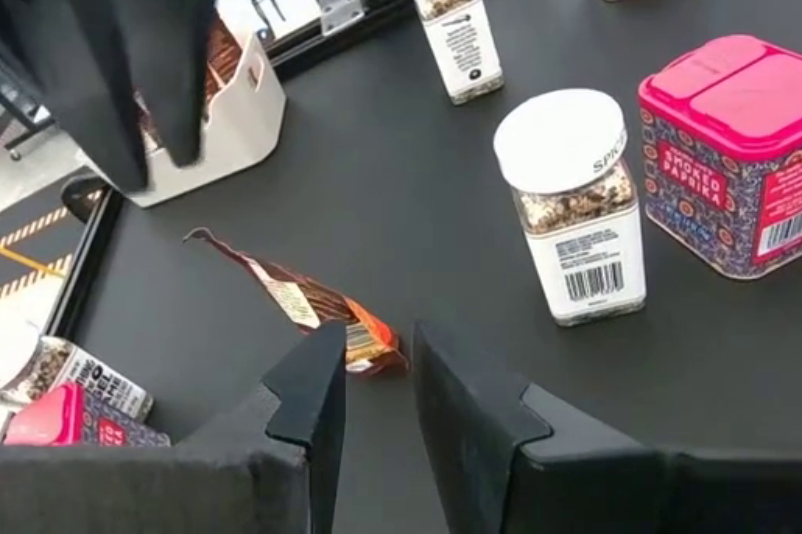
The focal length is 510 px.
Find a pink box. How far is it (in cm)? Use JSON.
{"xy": [734, 103], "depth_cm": 18.6}
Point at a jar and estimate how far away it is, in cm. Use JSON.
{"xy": [561, 134], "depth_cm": 18.5}
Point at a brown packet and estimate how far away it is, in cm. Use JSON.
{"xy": [312, 305], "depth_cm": 24.0}
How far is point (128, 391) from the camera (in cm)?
32.9
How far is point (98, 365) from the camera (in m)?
0.311
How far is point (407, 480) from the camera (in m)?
0.238
